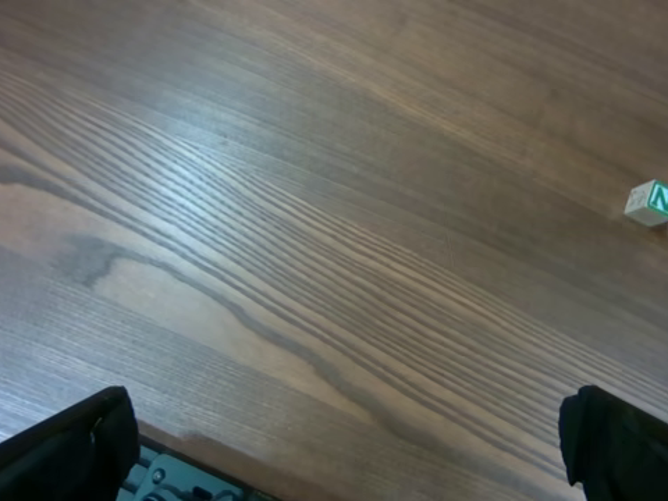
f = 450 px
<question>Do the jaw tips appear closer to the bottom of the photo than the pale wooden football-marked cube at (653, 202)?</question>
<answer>yes</answer>
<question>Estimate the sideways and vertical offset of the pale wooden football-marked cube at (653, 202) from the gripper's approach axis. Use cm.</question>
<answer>right 27.1 centimetres / down 6.8 centimetres</answer>
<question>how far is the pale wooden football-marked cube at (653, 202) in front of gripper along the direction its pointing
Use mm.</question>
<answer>317 millimetres</answer>
